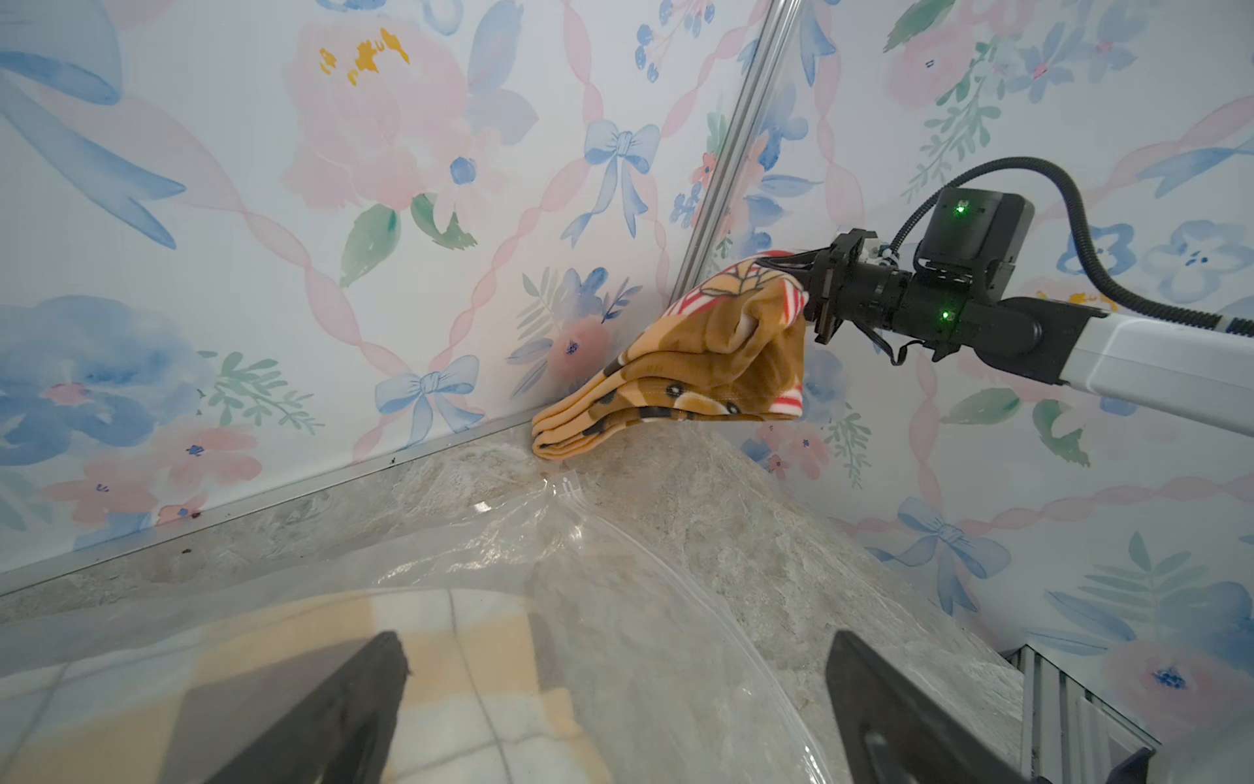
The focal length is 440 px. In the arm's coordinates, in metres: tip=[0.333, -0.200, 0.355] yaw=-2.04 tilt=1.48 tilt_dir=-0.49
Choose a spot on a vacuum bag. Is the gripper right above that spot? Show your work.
Vacuum bag: pixel (609, 577)
Where the gripper would land: below the image
Gap right in the image ≈ 0.080 m
Gap up in the image ≈ 0.282 m
Image right, in the arm's axes = (cos(yaw), sin(yaw)) = (cos(-2.04), sin(-2.04)) = (-0.452, -0.892)
Image up, in the arm's axes = (-sin(yaw), cos(yaw)) = (0.892, -0.452)
Move = gap right · image right + gap up · image up = 0.080 · (-0.452, -0.892) + 0.282 · (0.892, -0.452) = (0.215, -0.199) m
New position = tip + move = (0.333, -0.200) + (0.215, -0.199) = (0.548, -0.399) m
Distance to move = √(0.215² + (-0.199)²) = 0.293 m
Lined up (within 0.02 m)? 0.293 ≥ 0.02, so no
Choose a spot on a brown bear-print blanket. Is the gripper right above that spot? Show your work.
Brown bear-print blanket: pixel (720, 351)
Where the gripper would land: below the image
Gap right in the image ≈ 0.124 m
Gap up in the image ≈ 0.335 m
Image right, in the arm's axes = (cos(yaw), sin(yaw)) = (cos(-2.04), sin(-2.04)) = (-0.452, -0.892)
Image up, in the arm's axes = (-sin(yaw), cos(yaw)) = (0.892, -0.452)
Move = gap right · image right + gap up · image up = 0.124 · (-0.452, -0.892) + 0.335 · (0.892, -0.452) = (0.243, -0.262) m
New position = tip + move = (0.333, -0.200) + (0.243, -0.262) = (0.576, -0.462) m
Distance to move = √(0.243² + (-0.262)²) = 0.357 m
Lined up (within 0.02 m)? 0.357 ≥ 0.02, so no
